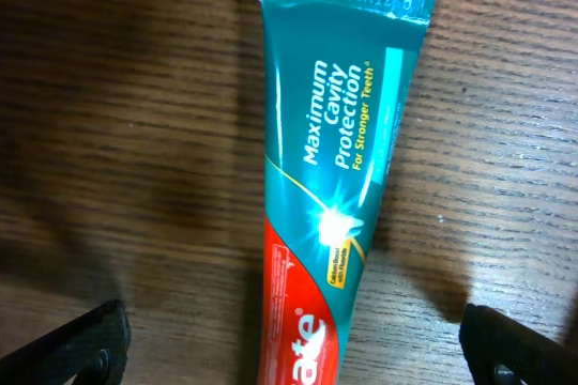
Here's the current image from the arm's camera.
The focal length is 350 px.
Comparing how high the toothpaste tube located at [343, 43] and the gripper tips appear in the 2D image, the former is higher.
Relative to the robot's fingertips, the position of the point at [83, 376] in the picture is lower.
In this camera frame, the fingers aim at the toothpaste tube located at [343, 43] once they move up.
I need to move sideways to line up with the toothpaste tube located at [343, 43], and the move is 0.8 cm to the right.
